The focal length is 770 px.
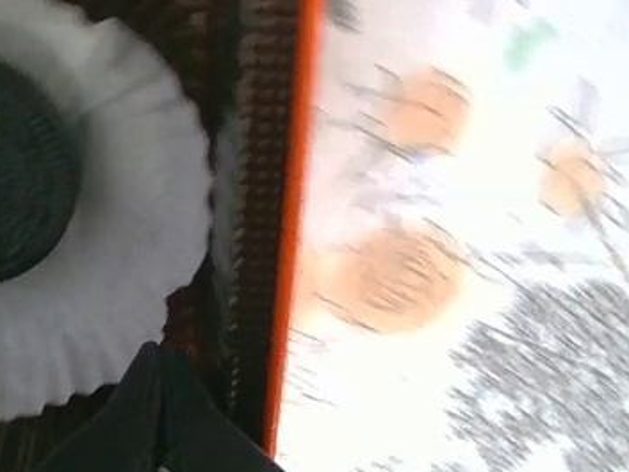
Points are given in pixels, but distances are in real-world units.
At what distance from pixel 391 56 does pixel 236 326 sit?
6.2cm

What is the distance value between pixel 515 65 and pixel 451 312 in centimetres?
5.8

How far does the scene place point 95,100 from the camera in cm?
13.5

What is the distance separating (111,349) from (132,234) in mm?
24

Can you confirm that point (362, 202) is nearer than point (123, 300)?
No

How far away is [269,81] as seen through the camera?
133mm

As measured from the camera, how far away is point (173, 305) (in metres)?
0.156

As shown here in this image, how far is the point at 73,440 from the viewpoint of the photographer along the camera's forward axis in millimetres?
91

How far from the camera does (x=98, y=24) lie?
0.136 metres

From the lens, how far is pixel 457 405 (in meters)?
0.200

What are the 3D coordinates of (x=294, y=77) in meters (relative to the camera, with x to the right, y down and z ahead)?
(-0.004, -0.027, 0.133)

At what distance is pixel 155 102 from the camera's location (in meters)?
0.137

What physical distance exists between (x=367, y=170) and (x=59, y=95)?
0.220 feet

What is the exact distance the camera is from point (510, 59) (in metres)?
0.164

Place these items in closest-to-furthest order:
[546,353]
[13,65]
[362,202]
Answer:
[13,65]
[362,202]
[546,353]

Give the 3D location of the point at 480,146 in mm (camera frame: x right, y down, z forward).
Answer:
(34, -19, 171)

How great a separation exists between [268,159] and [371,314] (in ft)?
0.204

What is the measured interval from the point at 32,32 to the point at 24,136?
0.019 m

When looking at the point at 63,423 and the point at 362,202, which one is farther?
the point at 362,202

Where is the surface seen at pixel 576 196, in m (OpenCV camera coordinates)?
(0.056, -0.008, 0.180)

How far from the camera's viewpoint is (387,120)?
164mm

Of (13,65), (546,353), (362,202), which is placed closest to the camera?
(13,65)
